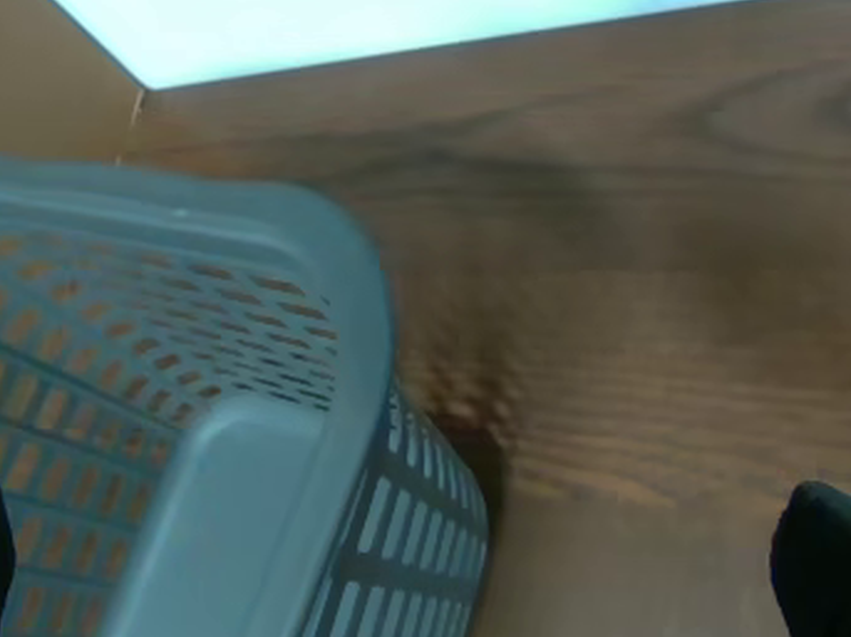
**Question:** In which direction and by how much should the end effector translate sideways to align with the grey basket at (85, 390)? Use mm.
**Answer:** left: 180 millimetres

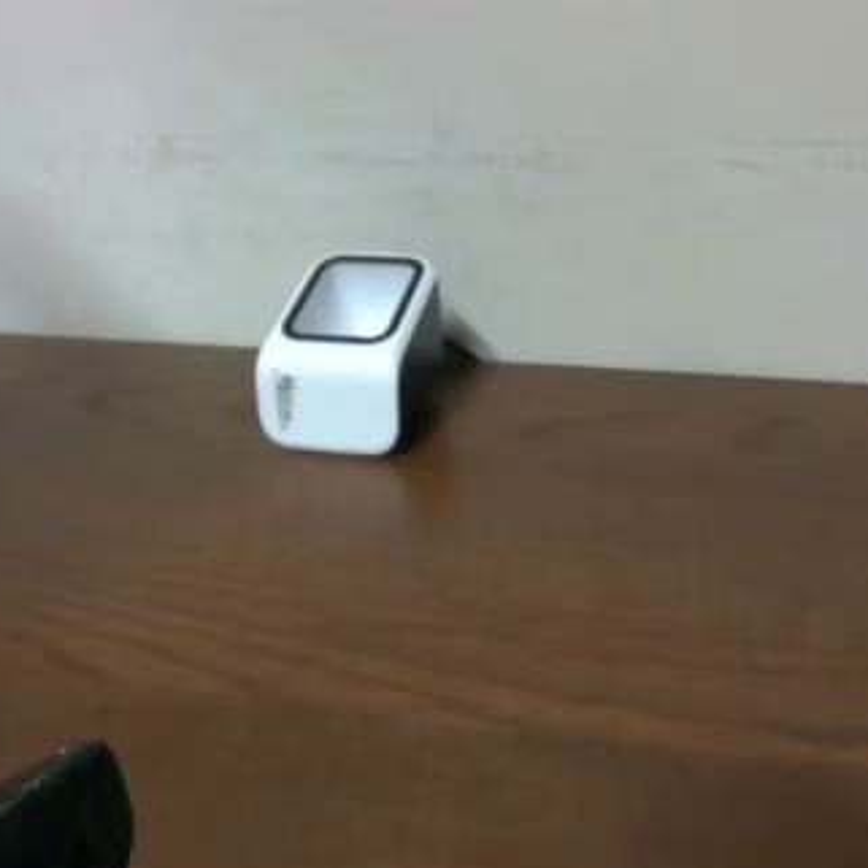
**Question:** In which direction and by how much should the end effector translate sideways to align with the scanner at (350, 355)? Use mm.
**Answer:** left: 119 millimetres

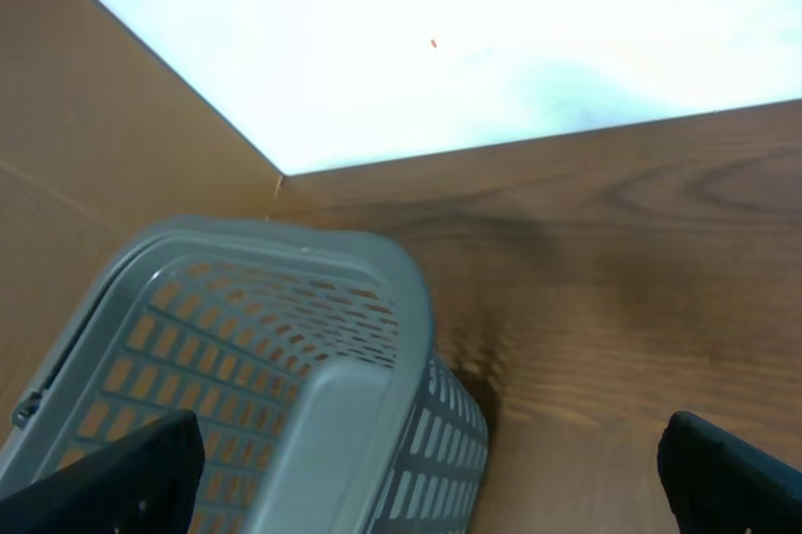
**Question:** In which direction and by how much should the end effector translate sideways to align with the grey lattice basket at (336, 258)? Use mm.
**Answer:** left: 53 millimetres

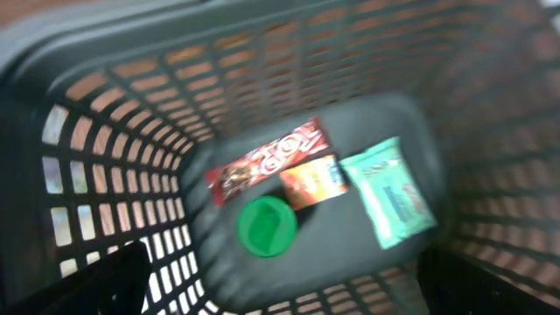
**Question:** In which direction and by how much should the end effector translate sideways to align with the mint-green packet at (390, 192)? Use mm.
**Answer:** right: 141 millimetres

